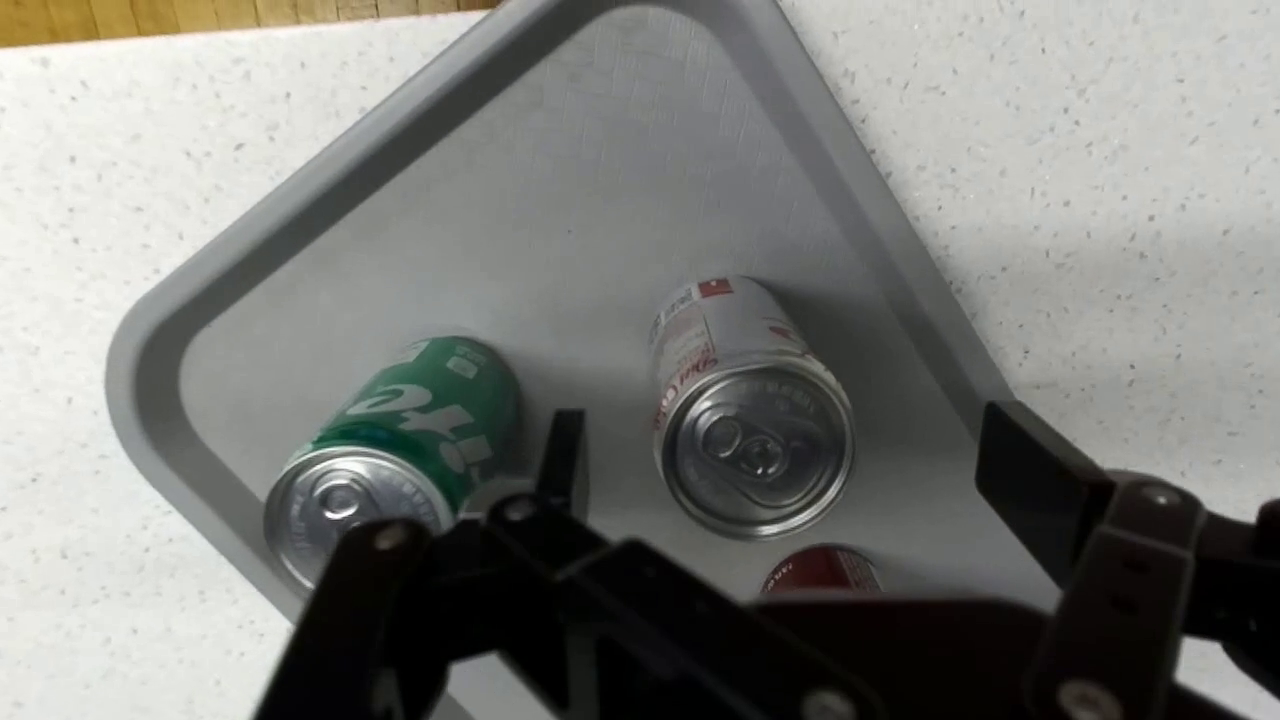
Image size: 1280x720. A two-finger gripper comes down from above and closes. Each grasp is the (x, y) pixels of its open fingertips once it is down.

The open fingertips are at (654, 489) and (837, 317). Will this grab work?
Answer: Yes

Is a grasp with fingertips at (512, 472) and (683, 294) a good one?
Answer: No

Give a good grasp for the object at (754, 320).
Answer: [[626, 448], [862, 363]]

